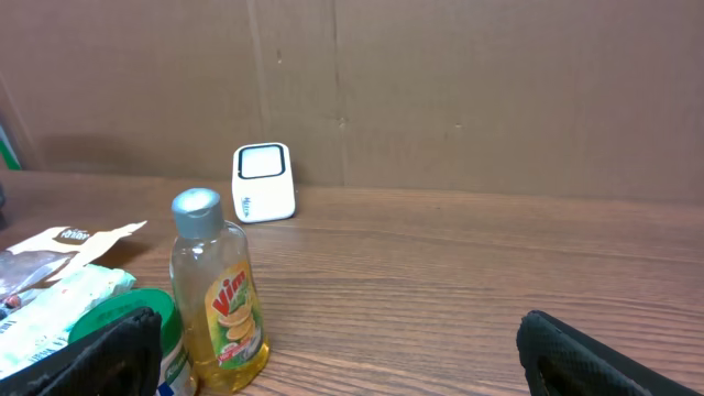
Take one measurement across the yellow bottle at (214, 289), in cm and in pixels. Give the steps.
Actual span ≈ 5.6 cm
Edges: (175, 298), (253, 281)
Span in the image = √((253 − 175)² + (298 − 281)²) = 80 px
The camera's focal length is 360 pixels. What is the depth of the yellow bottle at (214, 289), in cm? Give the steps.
Distance = focal length × actual span / span in the image = 360 × 5.6 / 80 = 25.2 cm
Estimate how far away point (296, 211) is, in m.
0.574
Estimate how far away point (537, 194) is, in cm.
57.6
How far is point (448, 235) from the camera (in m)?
0.486
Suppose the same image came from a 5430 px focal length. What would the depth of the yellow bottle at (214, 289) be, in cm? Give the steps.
Distance = focal length × actual span / span in the image = 5430 × 5.6 / 80 = 380.1 cm
